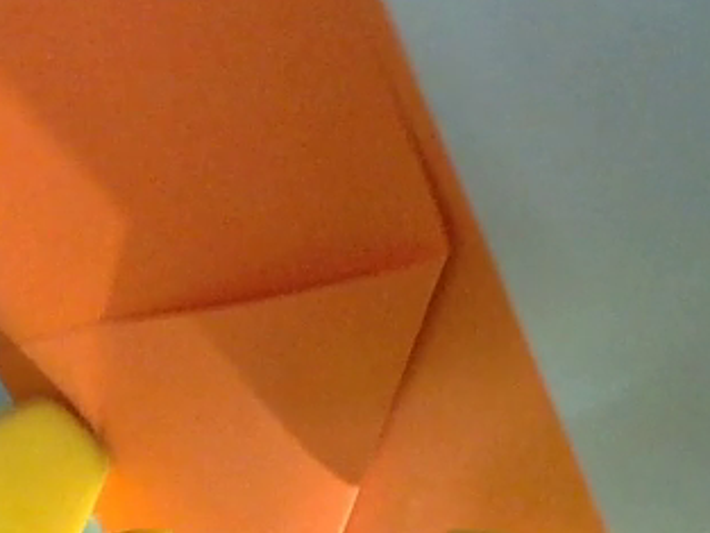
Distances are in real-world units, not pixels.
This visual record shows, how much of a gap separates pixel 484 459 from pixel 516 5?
0.150ft

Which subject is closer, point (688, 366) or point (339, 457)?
point (688, 366)

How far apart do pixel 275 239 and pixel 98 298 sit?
0.037 meters

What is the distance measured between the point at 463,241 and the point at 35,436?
81mm

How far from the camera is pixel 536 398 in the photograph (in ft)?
0.271

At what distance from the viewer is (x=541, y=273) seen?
0.248ft

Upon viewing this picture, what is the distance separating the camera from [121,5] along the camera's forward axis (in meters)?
0.088

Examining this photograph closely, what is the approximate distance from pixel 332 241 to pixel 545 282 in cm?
2.2

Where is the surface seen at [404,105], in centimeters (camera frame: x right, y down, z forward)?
(0.4, -1.3, 7.5)

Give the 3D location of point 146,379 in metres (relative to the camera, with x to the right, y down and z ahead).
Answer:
(-0.029, 0.015, 0.120)

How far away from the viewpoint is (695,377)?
0.237ft

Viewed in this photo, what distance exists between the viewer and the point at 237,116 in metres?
0.087

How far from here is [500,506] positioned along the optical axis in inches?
3.65

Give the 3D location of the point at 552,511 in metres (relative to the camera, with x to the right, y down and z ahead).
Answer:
(0.019, 0.024, 0.089)

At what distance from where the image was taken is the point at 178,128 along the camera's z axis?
0.304 ft

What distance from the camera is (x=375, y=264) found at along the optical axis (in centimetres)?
8.6

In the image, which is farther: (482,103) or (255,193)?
(255,193)

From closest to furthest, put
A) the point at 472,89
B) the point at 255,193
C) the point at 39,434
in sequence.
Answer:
the point at 472,89 < the point at 255,193 < the point at 39,434

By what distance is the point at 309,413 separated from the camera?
104 mm

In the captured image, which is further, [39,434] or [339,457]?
[39,434]

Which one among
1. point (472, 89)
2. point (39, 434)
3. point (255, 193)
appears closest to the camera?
point (472, 89)

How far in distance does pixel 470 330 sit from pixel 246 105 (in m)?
0.030
